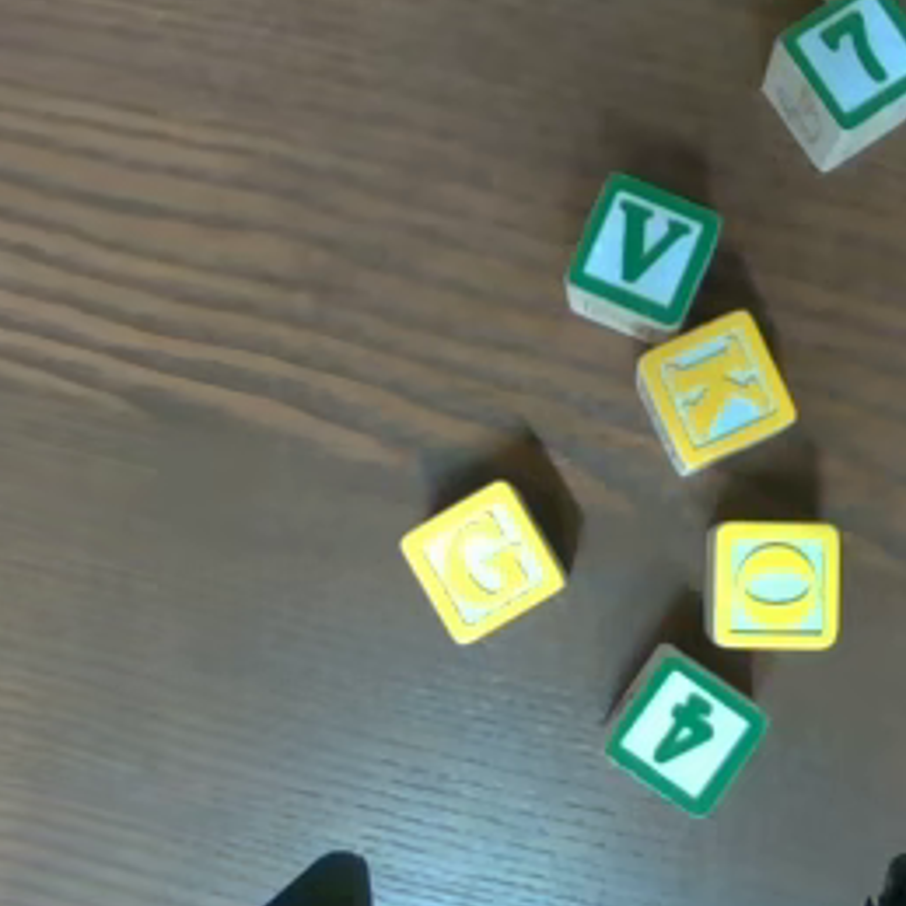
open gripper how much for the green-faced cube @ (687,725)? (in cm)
3.2

